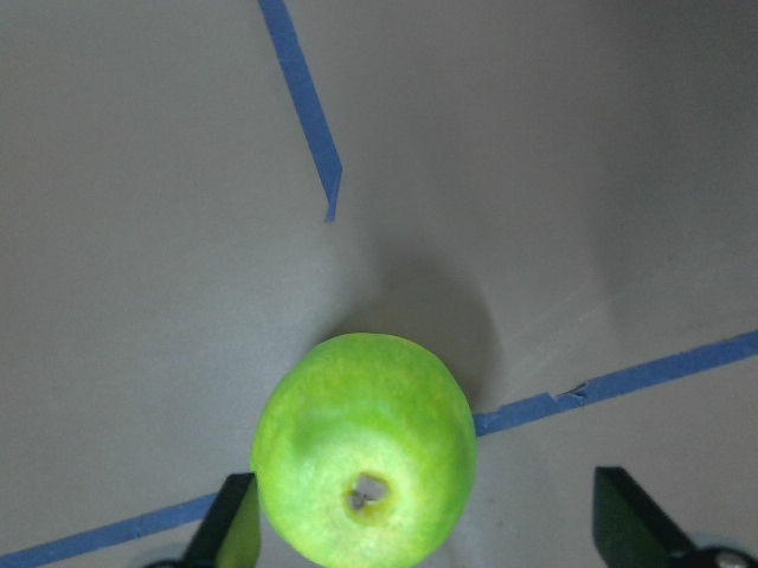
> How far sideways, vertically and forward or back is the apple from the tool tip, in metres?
left by 0.017 m / up by 0.007 m / forward by 0.005 m
